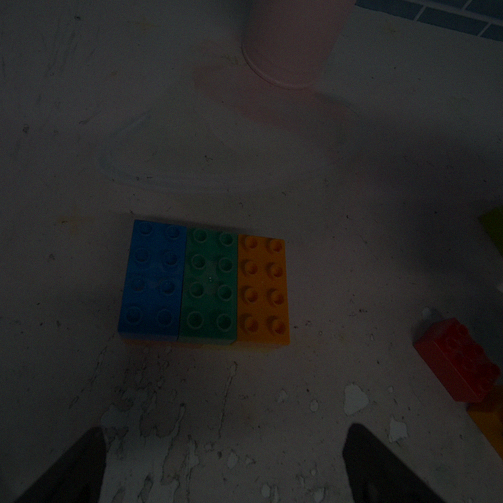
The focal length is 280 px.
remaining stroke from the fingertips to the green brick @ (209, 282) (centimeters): 8.3
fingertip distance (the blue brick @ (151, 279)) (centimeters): 9.0
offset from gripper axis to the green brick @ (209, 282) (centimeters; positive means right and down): (-1.0, -0.6)
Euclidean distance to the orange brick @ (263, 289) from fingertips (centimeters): 8.8
